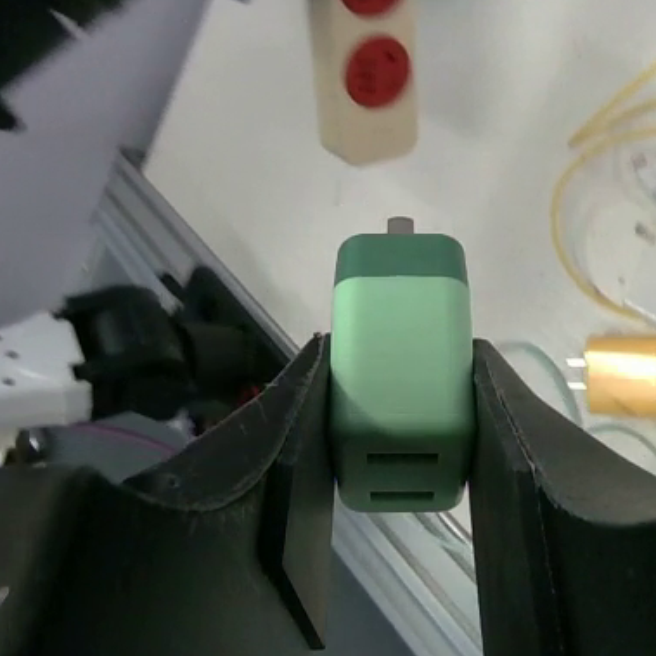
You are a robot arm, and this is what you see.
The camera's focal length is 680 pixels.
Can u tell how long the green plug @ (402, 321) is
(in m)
Measured end to end, the green plug @ (402, 321) is approximately 0.059 m.
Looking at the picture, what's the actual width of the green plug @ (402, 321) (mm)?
The real-world width of the green plug @ (402, 321) is close to 25 mm.
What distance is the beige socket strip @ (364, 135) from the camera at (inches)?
Relative to the camera, the beige socket strip @ (364, 135) sits at a depth of 13.9 in.
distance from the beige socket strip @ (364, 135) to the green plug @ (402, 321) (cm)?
The segment joining the beige socket strip @ (364, 135) and the green plug @ (402, 321) has a length of 24.1 cm.
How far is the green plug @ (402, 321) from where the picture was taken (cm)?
Relative to the camera, the green plug @ (402, 321) sits at a depth of 12.5 cm.
